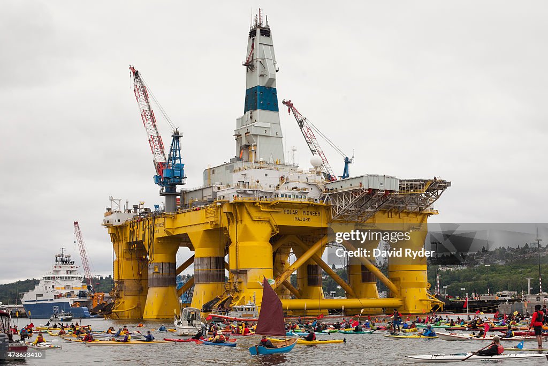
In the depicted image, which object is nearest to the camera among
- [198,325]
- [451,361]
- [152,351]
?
[451,361]

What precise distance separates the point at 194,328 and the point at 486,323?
25.4m

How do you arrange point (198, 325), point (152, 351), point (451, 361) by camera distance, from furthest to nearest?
point (198, 325), point (152, 351), point (451, 361)

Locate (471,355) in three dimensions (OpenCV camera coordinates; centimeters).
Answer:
(1178, 1026, 4544)

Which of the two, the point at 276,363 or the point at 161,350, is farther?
the point at 161,350

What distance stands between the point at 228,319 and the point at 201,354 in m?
22.9

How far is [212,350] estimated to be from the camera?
5597cm

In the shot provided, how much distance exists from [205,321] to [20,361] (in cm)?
3003

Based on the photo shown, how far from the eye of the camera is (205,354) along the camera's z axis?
53531 millimetres

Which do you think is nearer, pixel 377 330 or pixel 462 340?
pixel 462 340

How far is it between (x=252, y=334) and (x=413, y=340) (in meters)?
14.0

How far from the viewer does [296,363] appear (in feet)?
155

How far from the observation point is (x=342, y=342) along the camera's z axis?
61312 mm

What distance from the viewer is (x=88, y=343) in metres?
62.6

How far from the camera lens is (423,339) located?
62.8 metres

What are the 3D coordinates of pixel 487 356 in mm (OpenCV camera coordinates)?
(12532, 10132, 44594)

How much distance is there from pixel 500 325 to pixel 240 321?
81.5 ft

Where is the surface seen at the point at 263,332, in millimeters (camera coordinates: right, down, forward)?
(-727, 10408, 53031)

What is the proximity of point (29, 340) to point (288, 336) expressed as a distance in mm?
23494

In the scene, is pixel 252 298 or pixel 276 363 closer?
pixel 276 363

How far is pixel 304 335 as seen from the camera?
62844 mm

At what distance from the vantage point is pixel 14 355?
48.0 meters

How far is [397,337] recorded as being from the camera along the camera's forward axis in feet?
210
